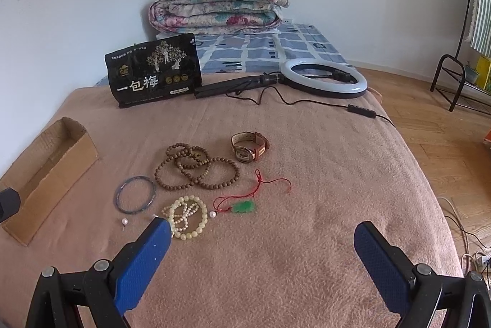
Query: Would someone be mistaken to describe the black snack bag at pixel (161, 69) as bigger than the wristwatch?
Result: no
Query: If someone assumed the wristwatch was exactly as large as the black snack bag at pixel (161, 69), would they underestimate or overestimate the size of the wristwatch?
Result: overestimate
